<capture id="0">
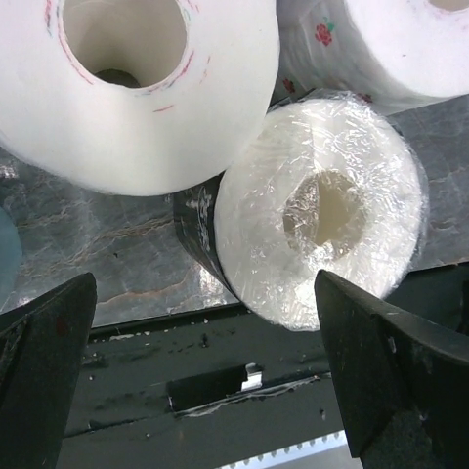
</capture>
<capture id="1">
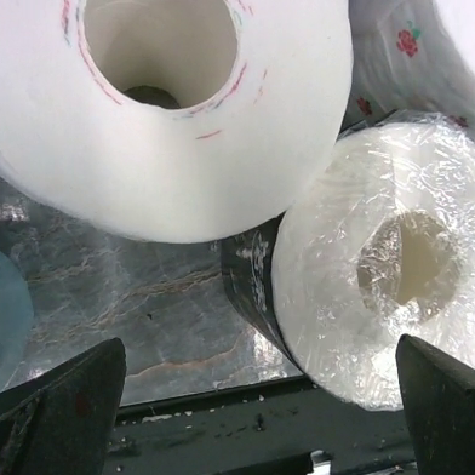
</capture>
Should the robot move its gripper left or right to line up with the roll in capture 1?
left
